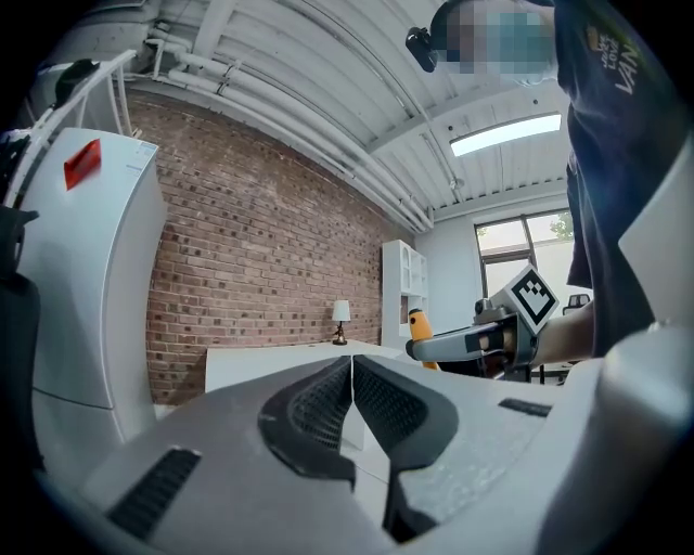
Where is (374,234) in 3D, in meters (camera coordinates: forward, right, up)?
(2.190, 0.365, 0.576)

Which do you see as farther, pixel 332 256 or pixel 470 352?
pixel 332 256

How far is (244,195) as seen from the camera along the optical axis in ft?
3.439

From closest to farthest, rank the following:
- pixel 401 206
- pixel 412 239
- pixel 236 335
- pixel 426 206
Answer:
pixel 236 335 < pixel 401 206 < pixel 426 206 < pixel 412 239

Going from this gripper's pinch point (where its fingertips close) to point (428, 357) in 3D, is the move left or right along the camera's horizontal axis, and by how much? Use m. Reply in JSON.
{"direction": "right", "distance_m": 0.084}

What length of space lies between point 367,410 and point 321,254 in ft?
4.897

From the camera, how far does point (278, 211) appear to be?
124.4 cm

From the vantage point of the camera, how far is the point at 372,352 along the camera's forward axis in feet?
3.924

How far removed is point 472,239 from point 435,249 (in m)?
0.701

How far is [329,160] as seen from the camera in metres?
1.499

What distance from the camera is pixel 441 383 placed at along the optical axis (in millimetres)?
65

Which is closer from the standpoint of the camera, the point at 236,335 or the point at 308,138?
the point at 236,335

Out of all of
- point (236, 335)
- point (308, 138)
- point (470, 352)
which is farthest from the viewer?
point (308, 138)

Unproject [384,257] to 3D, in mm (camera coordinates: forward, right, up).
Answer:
(2120, 479, 253)

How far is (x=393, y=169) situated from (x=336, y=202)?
1.058 meters

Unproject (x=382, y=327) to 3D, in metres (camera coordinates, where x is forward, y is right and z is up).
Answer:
(1.971, 0.427, -0.644)

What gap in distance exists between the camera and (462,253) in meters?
2.548

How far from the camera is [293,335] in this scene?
124.3 cm

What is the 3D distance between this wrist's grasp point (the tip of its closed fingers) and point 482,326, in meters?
0.154

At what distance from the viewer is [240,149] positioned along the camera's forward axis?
1.003 m

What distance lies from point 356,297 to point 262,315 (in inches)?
39.53

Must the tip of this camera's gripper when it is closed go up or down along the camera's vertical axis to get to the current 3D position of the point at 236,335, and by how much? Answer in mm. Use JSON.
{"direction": "down", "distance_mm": 346}

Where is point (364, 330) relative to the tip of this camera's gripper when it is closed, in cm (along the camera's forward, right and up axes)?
(174.5, 18.9, -57.5)

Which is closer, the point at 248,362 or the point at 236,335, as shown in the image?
the point at 248,362

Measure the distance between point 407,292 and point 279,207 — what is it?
5.583 feet

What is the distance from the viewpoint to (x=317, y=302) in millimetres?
1439

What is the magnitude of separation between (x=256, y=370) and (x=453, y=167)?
9.916 feet
